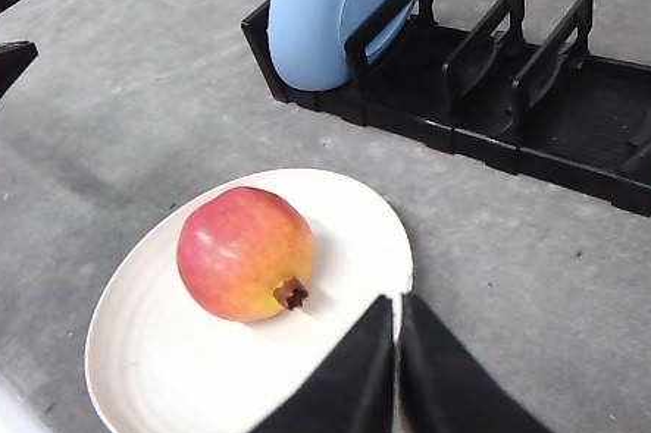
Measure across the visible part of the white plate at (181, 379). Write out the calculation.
Actual span ≈ 20.1 cm
Opposite edges: (96, 409), (380, 197)
Apparent span = sqrt((380 - 96)^2 + (409 - 197)^2) = 354 px
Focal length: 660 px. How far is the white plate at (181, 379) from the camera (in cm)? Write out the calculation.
Distance = focal length * actual span / apparent span = 660 * 20.1 / 354 = 37.5 cm
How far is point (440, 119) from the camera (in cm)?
47.3
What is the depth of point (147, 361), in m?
0.400
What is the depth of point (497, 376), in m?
0.355
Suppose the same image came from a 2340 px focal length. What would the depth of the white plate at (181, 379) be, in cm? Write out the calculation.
Distance = focal length * actual span / apparent span = 2340 * 20.1 / 354 = 132.9 cm
